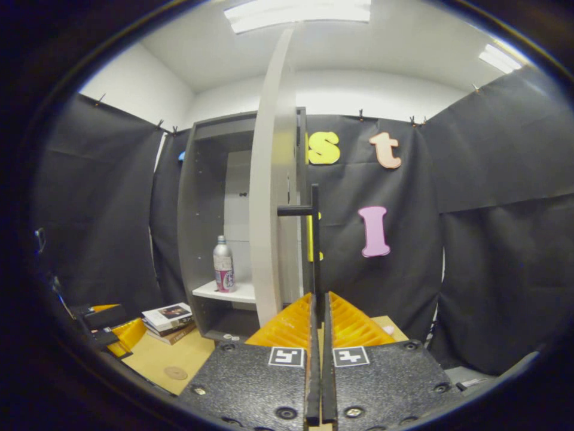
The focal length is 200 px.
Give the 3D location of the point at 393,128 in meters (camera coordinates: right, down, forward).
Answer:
(0.722, -0.718, 1.075)

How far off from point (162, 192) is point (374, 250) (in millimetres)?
1323

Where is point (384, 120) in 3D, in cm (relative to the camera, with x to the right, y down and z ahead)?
(67.9, -80.3, 110.5)

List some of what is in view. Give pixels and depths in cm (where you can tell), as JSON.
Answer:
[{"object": "door", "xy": [268, 197], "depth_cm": 13.8}, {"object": "coaster", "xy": [176, 373]}, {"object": "bottle", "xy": [222, 264], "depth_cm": 55.5}]

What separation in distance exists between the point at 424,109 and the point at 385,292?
1711 mm

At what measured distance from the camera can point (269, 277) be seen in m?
0.133

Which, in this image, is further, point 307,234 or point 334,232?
point 334,232

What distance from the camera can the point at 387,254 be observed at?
3.078 feet

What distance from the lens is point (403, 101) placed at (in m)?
1.141

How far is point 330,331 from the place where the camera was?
8.3cm

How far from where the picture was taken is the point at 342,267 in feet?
3.181

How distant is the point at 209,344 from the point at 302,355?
2.875 ft

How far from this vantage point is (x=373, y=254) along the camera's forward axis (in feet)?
3.094

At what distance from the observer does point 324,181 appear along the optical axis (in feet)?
3.487

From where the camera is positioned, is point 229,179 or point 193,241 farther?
point 229,179

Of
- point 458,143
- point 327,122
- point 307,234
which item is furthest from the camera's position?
point 327,122

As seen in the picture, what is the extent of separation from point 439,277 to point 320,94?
70.03 inches

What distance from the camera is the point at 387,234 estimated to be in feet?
3.134
